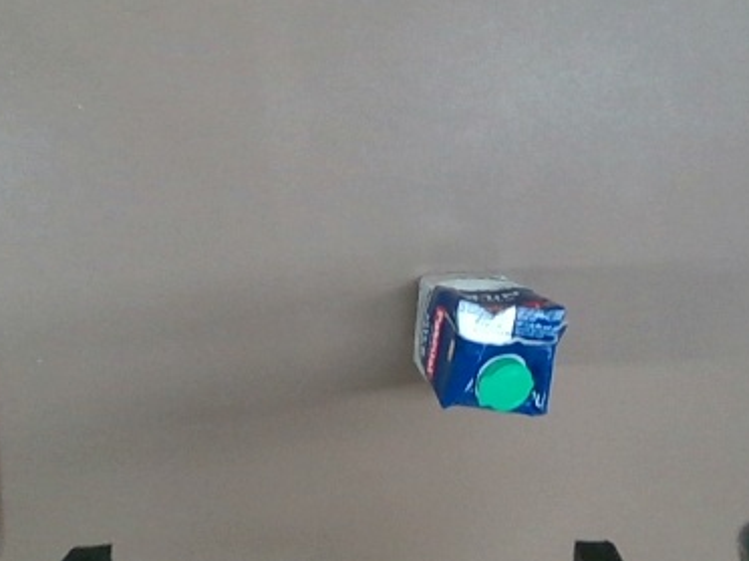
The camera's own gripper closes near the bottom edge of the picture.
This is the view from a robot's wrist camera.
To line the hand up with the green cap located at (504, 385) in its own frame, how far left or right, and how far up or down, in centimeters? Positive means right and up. [8, -4]
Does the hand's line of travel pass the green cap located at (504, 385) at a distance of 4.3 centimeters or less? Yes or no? No
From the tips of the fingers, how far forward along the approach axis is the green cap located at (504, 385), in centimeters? 29
